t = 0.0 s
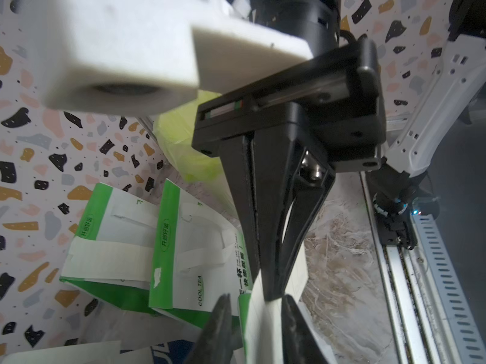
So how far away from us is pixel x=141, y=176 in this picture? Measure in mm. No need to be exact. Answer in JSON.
{"value_mm": 789}

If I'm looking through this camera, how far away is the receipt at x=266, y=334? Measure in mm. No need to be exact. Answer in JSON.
{"value_mm": 97}

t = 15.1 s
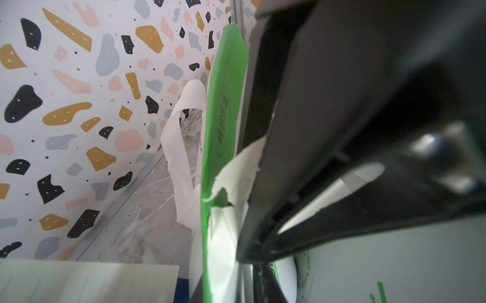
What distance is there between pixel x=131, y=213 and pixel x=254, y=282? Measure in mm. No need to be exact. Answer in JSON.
{"value_mm": 361}

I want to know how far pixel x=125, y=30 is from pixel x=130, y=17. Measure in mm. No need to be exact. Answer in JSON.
{"value_mm": 25}

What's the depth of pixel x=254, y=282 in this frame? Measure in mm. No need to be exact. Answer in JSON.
{"value_mm": 64}

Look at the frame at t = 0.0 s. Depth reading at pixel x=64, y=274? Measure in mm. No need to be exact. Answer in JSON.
{"value_mm": 333}

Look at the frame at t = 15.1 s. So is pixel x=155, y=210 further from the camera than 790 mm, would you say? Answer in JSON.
{"value": false}

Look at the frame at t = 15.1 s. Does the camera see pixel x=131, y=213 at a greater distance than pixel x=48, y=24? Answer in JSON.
{"value": true}

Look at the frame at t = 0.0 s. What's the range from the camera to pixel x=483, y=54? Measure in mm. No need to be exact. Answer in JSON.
{"value_mm": 242}

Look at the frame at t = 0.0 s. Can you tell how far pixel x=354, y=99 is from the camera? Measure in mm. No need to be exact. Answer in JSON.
{"value_mm": 88}

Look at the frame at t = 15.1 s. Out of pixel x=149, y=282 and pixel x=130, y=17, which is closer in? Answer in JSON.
{"value": "pixel x=149, y=282"}

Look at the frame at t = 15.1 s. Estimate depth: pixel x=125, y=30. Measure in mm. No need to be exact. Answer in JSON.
{"value_mm": 301}

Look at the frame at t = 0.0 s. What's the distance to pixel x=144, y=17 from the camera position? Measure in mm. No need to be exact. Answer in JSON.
{"value_mm": 48}

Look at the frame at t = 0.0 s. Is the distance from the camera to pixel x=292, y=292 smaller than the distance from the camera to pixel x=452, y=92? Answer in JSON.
{"value": true}

